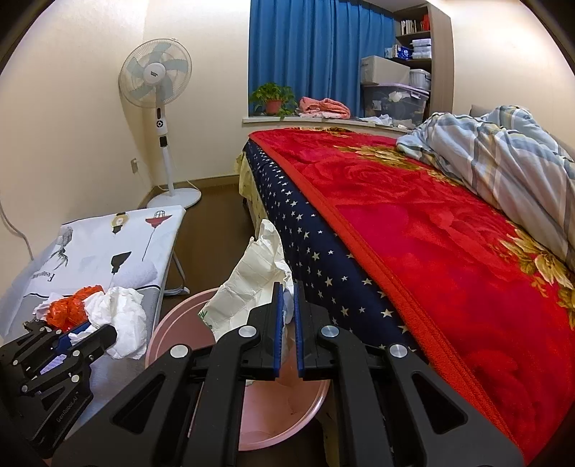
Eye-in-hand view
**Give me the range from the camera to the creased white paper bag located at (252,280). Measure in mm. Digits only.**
159

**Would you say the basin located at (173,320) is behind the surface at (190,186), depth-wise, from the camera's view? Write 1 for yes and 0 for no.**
0

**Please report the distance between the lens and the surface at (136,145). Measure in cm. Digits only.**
111.6

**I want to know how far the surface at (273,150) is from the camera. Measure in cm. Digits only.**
61.1

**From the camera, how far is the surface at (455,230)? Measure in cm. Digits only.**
23.5

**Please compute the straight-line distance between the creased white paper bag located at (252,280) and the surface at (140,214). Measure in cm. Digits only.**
53.6

